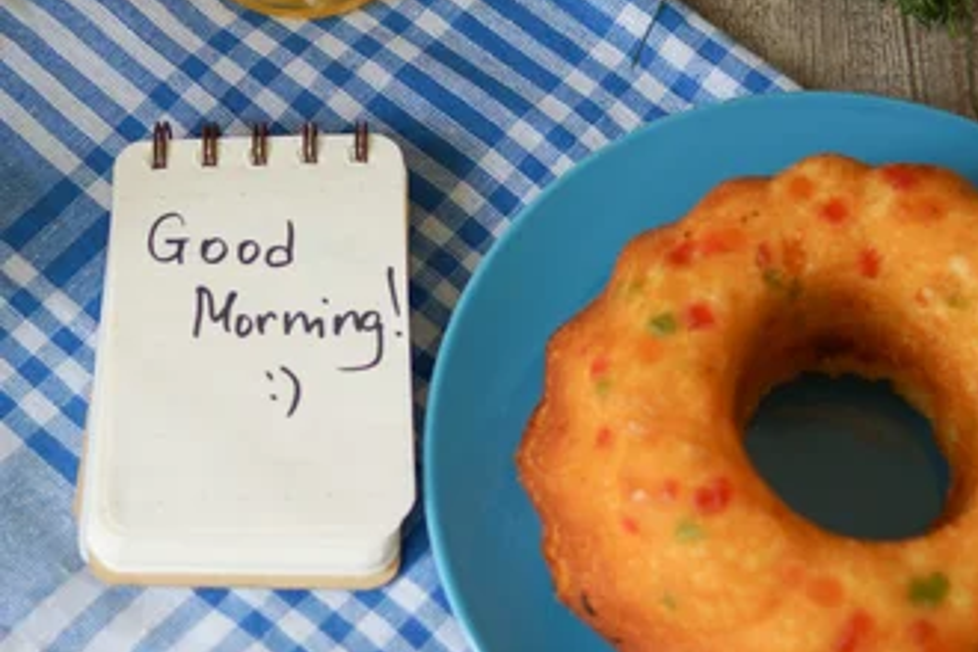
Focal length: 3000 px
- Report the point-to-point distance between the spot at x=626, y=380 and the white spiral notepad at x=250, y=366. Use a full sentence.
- distance from the spot at x=626, y=380 to the white spiral notepad at x=250, y=366 is roughly 10.6 cm
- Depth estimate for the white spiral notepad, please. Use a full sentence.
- From where the picture was taken, the white spiral notepad is about 71.7 cm away.
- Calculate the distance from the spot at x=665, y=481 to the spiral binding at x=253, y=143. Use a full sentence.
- The 3D distance between the spot at x=665, y=481 and the spiral binding at x=253, y=143 comes to 16.0 cm.
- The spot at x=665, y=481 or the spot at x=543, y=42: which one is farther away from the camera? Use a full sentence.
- Depth comparison of the spot at x=665, y=481 and the spot at x=543, y=42: the farther is the spot at x=543, y=42.
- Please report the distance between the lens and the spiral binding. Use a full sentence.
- The spiral binding has a depth from the camera of 74.7 cm.
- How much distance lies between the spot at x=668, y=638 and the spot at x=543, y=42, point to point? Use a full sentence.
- distance from the spot at x=668, y=638 to the spot at x=543, y=42 is roughly 19.0 cm
